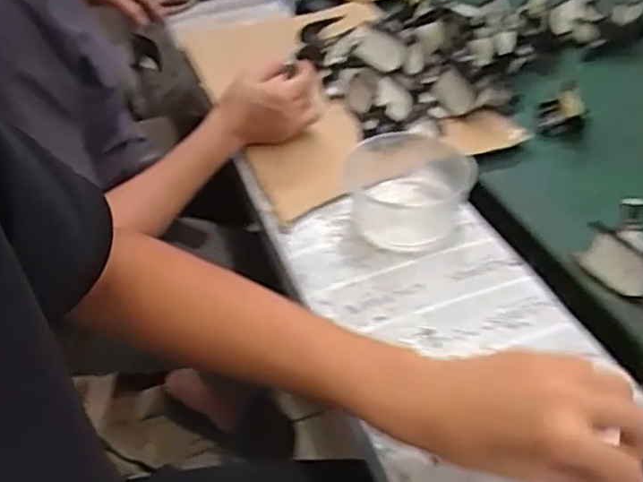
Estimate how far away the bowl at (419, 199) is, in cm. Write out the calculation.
Endpoints: (343, 177), (477, 177)
Actual size ≈ 13.0 cm
Apparent size = 477 - 343 = 134 px
Focal length ≈ 650 px
Depth = focal length * actual size / apparent size = 650 * 13.0 / 134 = 63.1 cm
